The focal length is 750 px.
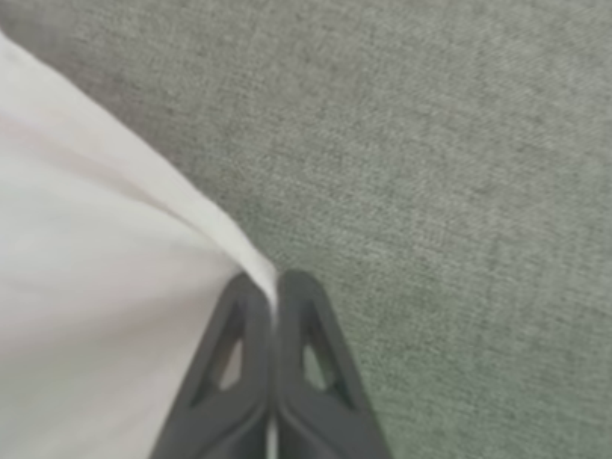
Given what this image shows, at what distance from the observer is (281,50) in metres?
0.154

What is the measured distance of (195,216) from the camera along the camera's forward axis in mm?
120

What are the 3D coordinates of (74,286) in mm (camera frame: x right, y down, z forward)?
(-36, 9, 117)

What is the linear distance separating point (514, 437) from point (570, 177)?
5.6 centimetres

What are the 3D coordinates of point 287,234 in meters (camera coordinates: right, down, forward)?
(-0.003, 0.001, 0.148)

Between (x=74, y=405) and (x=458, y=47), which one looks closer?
(x=74, y=405)

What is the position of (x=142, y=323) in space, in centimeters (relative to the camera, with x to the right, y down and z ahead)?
(-2.6, 1.5, 12.0)

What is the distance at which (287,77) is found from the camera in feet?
0.504

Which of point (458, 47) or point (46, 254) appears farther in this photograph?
point (458, 47)

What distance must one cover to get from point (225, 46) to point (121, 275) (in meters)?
0.058

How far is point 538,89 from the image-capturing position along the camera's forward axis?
0.168 meters

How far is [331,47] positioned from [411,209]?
1.49 inches

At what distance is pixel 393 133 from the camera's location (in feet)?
0.516

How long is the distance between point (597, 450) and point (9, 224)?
0.395 ft

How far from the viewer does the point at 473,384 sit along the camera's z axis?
0.153 meters

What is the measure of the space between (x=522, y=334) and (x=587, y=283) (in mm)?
19

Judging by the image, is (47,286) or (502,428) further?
(502,428)

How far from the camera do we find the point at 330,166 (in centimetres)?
15.3

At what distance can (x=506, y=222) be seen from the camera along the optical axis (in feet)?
0.525

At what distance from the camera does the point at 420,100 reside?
0.160 m
